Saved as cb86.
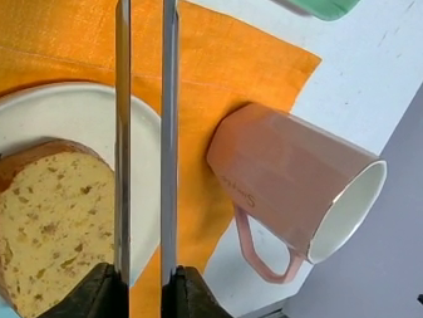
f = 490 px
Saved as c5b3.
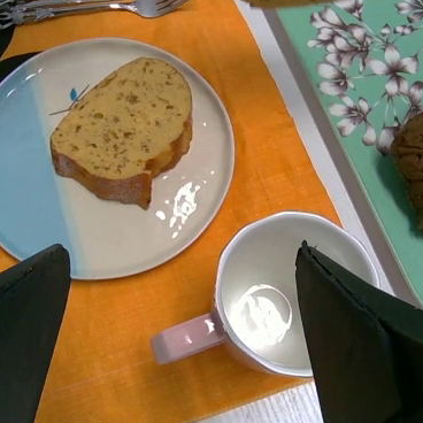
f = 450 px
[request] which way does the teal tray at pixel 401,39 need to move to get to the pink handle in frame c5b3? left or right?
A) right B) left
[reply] B
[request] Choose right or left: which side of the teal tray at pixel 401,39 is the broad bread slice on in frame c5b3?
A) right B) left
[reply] B
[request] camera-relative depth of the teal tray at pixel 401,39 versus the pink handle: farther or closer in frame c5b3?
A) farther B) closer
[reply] A
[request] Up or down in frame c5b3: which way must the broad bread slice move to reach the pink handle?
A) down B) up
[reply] A
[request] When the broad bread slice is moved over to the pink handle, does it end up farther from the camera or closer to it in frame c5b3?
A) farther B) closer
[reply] B
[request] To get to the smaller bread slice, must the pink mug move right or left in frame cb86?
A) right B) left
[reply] B
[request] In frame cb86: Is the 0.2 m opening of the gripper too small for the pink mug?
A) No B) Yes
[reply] A
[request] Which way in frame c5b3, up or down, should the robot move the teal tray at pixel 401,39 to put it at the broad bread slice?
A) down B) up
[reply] A
